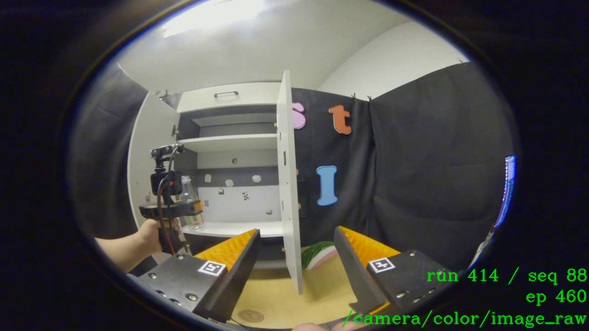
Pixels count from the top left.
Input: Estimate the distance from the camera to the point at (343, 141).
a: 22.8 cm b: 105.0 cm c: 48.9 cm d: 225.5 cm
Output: b: 105.0 cm
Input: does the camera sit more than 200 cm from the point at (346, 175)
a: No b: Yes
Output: a: No
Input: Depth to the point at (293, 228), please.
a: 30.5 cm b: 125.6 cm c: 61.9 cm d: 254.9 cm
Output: a: 30.5 cm
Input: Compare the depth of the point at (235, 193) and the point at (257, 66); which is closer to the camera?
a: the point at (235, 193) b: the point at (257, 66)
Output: a: the point at (235, 193)
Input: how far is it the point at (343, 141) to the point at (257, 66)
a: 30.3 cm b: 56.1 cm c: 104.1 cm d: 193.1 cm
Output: d: 193.1 cm
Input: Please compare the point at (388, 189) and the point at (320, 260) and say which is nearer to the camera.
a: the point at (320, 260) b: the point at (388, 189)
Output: a: the point at (320, 260)
